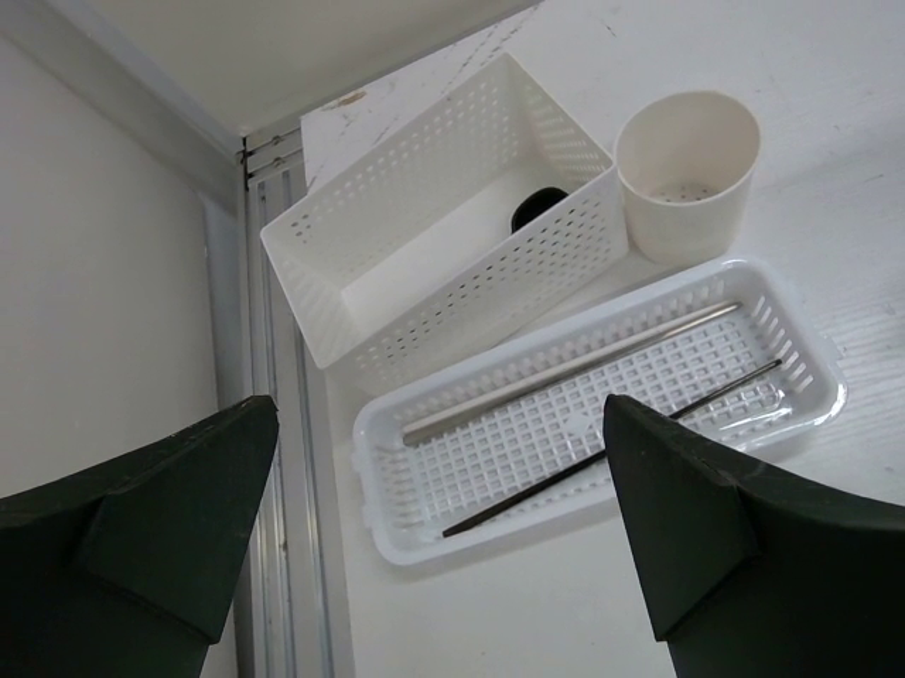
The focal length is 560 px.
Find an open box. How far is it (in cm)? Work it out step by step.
Position in the image: (424, 304)
Opposite edges: (305, 341), (588, 137)
Size in the image = √((588 - 305)² + (341 - 137)²) = 349 px
True size ≈ 20.3 cm
Distance from the camera = focal length × true size / size in the image = 560 × 20.3 / 349 = 32.6 cm
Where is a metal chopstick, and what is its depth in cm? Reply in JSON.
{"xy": [566, 370], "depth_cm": 36.0}
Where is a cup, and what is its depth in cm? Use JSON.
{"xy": [686, 170], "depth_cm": 36.5}
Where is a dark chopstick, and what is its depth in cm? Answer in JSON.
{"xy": [543, 486], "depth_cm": 34.0}
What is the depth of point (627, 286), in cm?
37.0
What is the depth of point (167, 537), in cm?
9.6
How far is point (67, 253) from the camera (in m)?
0.425
